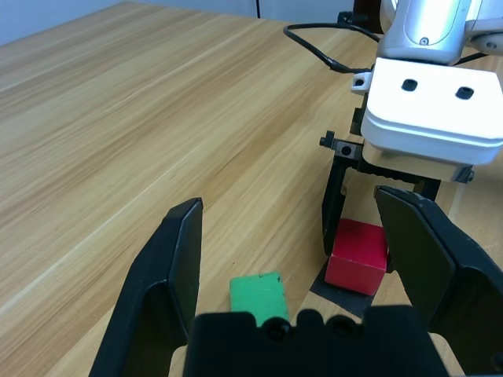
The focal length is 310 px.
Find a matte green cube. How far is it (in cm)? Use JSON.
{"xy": [259, 297], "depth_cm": 23.0}
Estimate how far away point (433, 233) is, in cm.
9.2
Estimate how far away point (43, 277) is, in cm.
28.1
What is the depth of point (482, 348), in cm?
7.6
